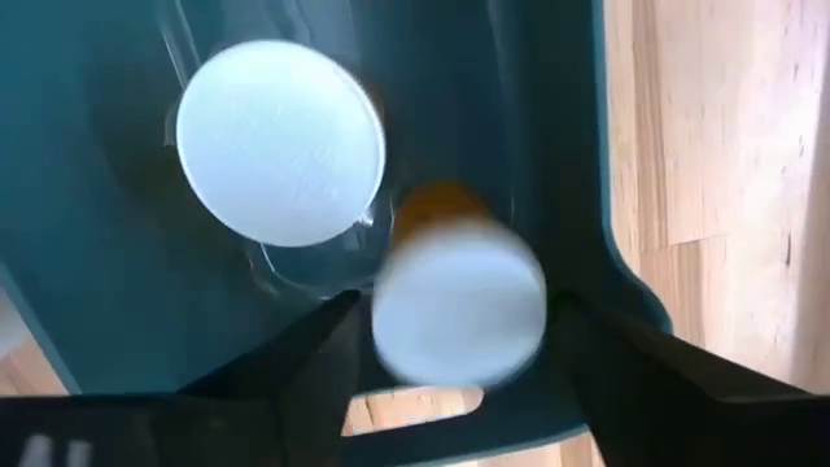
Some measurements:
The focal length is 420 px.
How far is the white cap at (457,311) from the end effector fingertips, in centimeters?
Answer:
2.0
